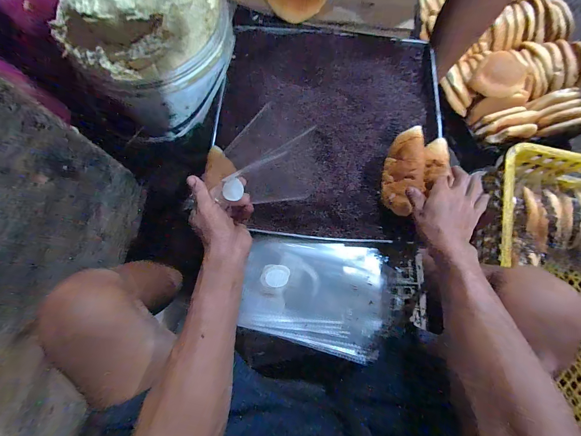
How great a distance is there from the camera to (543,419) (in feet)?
0.70

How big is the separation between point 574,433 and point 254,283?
38.6 cm

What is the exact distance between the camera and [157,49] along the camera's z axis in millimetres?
458

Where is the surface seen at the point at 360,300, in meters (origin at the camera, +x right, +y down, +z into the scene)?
(0.117, 0.138, 0.453)

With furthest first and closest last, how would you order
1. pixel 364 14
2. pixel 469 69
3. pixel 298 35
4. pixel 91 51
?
pixel 469 69
pixel 364 14
pixel 298 35
pixel 91 51

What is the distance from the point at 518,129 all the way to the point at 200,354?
0.94 meters

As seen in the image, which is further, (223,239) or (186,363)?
(223,239)

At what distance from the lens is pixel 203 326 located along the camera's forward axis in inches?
11.62

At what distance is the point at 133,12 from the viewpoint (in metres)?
0.40

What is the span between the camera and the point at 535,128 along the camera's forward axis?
2.518 feet

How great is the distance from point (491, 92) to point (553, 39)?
1.089ft

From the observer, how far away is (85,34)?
423 mm

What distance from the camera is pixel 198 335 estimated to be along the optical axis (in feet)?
0.95

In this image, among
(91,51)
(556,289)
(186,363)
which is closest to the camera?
(186,363)

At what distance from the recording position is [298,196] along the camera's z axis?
1.666ft

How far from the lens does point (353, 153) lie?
20.71 inches

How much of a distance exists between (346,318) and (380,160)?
0.30 meters

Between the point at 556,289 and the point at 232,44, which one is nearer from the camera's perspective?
the point at 556,289

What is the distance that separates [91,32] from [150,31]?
86 millimetres

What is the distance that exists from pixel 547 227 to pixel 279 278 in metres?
0.59

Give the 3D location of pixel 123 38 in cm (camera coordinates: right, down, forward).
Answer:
(-26.8, -28.8, 43.5)

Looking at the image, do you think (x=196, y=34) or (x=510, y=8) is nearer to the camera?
(x=196, y=34)

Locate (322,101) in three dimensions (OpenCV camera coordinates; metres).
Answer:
(0.065, -0.236, 0.549)
